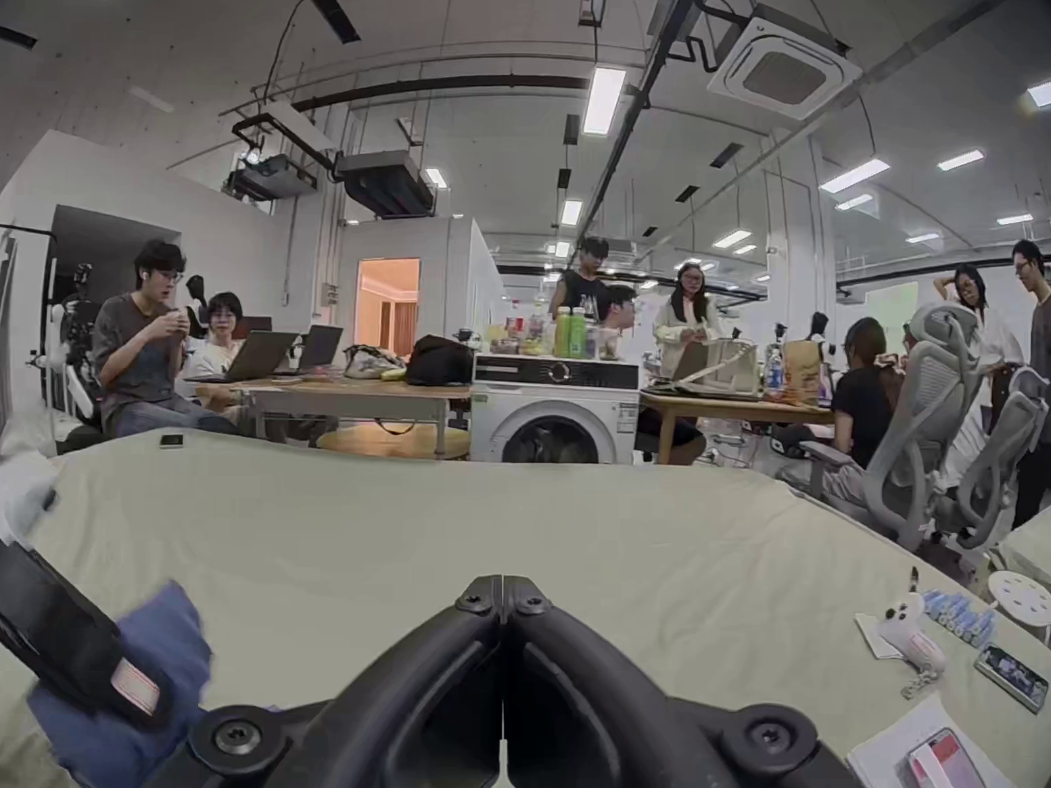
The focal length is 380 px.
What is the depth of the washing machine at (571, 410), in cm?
132.7
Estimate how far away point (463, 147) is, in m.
6.247
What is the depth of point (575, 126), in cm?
556.9
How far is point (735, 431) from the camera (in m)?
4.402
